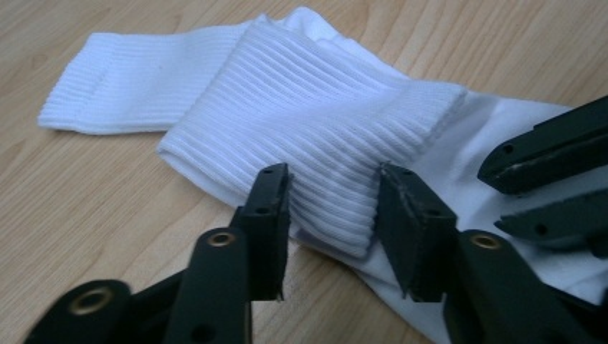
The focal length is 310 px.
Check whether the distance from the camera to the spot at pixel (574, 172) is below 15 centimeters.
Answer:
yes
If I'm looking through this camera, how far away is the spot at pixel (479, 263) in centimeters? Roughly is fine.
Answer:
6 centimeters
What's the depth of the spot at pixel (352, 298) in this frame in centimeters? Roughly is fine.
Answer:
11 centimeters
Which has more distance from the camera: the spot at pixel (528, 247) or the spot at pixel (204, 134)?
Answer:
the spot at pixel (204, 134)
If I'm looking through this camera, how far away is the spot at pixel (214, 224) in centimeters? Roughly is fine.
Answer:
13 centimeters
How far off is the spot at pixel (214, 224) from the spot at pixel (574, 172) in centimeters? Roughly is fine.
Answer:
13 centimeters
